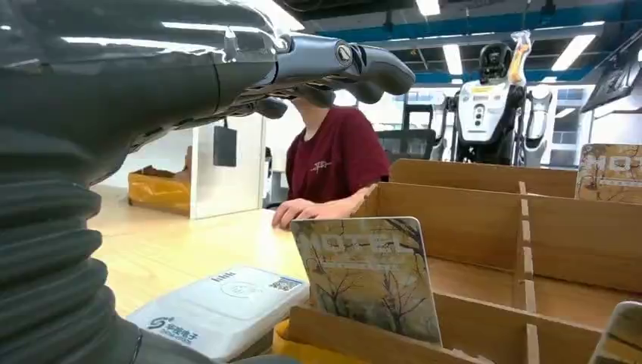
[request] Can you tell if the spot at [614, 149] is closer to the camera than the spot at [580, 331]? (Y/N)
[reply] N.
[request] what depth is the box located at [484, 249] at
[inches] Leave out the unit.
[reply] 8.1
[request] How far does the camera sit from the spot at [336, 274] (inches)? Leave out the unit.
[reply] 5.3
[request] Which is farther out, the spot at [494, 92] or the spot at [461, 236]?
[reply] spot at [494, 92]
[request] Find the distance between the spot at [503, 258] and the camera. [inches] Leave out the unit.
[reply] 7.9
